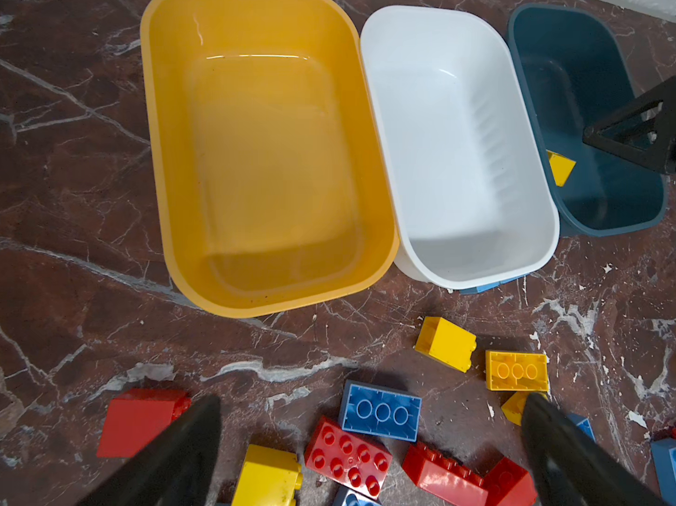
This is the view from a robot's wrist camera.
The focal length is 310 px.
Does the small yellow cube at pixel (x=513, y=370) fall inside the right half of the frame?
yes

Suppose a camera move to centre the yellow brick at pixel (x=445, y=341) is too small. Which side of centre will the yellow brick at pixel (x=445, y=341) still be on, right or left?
right

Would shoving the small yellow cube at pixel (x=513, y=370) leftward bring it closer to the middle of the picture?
yes

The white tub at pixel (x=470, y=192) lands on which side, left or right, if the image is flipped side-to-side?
left

